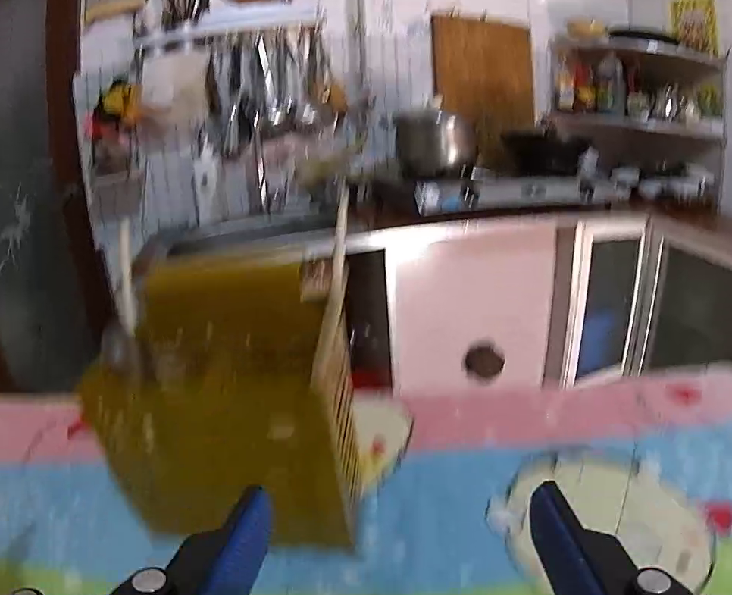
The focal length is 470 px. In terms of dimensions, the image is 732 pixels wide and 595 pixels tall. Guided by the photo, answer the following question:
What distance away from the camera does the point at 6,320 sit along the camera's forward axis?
134.7cm

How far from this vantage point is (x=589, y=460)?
0.30 metres

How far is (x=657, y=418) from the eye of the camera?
33.2 cm

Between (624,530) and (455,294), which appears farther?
(455,294)

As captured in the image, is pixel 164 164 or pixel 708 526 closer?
pixel 708 526

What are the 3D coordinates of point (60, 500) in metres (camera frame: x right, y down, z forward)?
(-0.259, 0.155, 0.300)

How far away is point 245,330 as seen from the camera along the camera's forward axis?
287 mm

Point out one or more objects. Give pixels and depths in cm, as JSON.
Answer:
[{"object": "spoon", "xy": [120, 351], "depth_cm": 27.0}]

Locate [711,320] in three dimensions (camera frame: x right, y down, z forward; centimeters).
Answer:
(104.8, 3.2, 114.5)

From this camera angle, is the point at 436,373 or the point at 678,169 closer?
the point at 436,373

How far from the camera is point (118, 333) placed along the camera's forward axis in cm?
28.1

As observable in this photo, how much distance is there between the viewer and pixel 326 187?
1.51 metres

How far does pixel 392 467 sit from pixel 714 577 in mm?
241

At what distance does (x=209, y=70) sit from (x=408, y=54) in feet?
2.24

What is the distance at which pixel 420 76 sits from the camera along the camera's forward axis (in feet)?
5.08

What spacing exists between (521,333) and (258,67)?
117.4 centimetres

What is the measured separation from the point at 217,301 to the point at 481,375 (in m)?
1.21

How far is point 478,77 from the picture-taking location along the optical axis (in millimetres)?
1587
